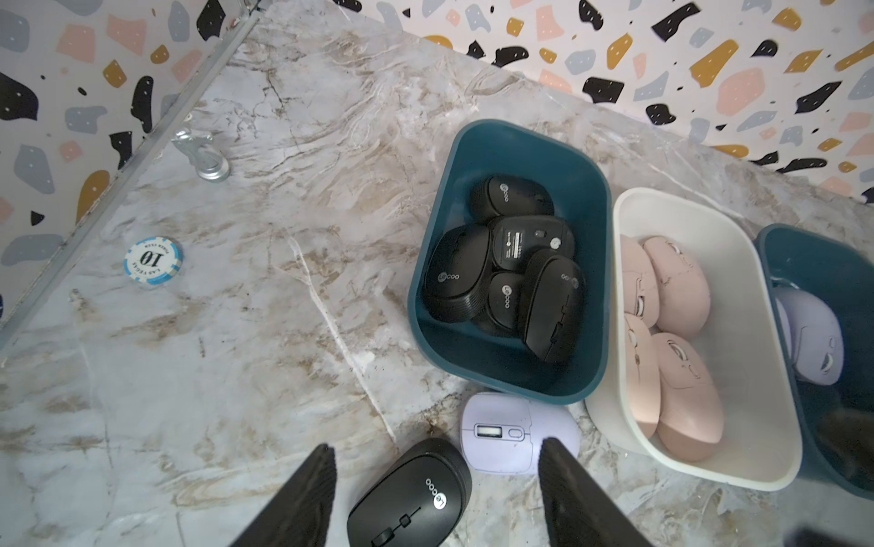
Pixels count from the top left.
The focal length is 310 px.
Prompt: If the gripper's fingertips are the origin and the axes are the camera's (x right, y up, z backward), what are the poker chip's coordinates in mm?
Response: (-241, 70, -170)

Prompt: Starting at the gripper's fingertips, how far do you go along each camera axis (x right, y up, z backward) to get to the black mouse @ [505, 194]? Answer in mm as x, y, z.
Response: (77, 138, -227)

